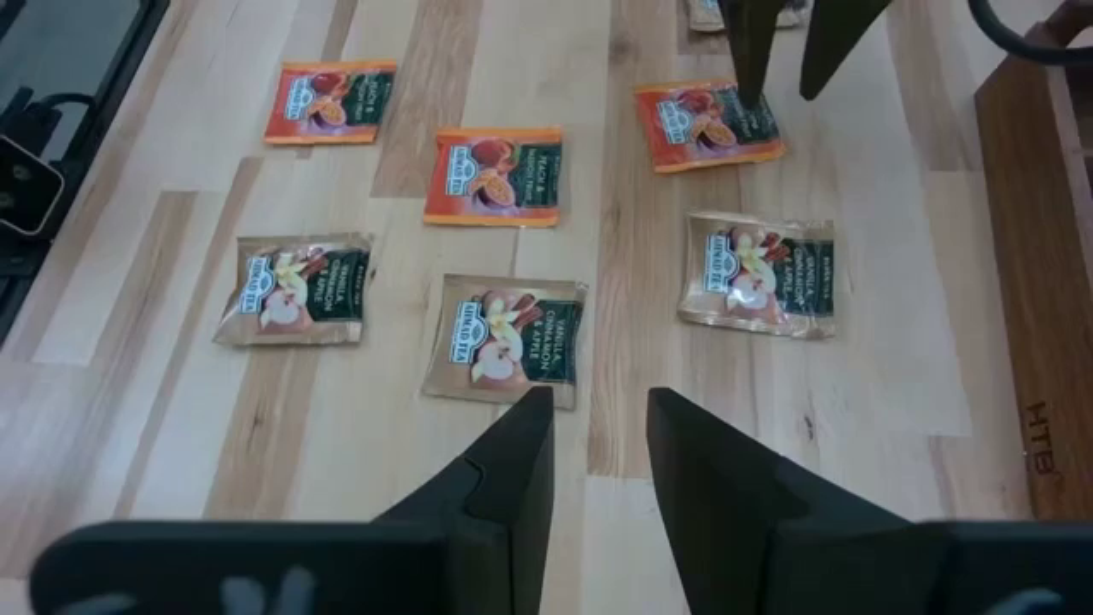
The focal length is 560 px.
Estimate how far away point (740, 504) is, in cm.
6.6
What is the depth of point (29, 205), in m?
0.306
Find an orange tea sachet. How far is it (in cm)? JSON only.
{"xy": [332, 93], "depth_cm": 34.7}
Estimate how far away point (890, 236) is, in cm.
29.1
